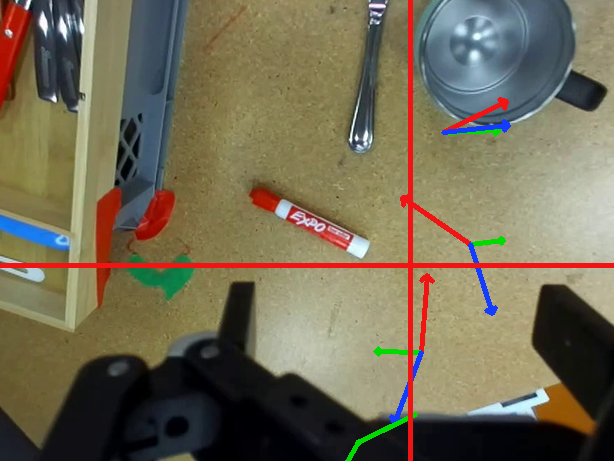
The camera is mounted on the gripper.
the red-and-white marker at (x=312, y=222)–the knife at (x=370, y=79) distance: 142 millimeters
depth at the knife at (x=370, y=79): 434 millimeters
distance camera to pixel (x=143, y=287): 588 millimeters
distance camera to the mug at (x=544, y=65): 342 millimeters
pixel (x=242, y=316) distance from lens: 133 millimeters
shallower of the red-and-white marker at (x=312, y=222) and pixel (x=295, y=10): Pixel (x=295, y=10)
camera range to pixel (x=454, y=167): 457 millimeters
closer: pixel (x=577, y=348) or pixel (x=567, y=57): Pixel (x=577, y=348)
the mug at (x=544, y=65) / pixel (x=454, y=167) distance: 129 millimeters
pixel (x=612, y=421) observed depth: 86 millimeters
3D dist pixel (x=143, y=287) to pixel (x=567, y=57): 471 millimeters
